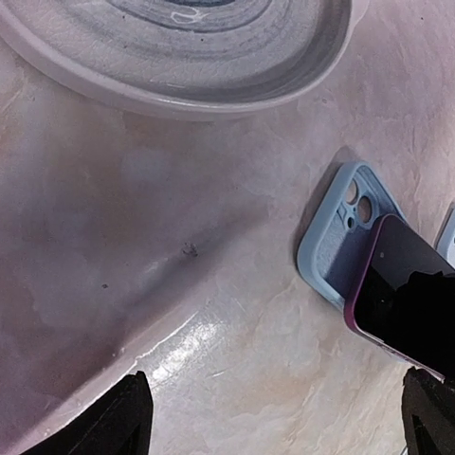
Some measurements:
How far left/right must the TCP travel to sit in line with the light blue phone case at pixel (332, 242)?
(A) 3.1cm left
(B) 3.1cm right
B

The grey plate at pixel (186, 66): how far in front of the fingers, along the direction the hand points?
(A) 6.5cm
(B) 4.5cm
A

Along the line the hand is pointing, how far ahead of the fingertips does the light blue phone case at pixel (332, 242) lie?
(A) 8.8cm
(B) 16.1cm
A

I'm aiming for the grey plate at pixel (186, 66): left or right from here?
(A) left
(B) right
A

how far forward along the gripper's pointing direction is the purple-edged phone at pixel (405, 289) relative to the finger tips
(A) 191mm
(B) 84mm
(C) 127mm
B

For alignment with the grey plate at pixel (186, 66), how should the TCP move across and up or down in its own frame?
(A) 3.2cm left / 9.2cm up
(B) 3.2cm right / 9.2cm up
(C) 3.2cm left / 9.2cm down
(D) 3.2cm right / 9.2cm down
A

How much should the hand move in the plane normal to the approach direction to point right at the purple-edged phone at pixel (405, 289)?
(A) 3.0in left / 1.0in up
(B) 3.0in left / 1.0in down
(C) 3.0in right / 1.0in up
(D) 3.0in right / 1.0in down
D

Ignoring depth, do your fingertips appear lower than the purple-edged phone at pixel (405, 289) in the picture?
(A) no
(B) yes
B

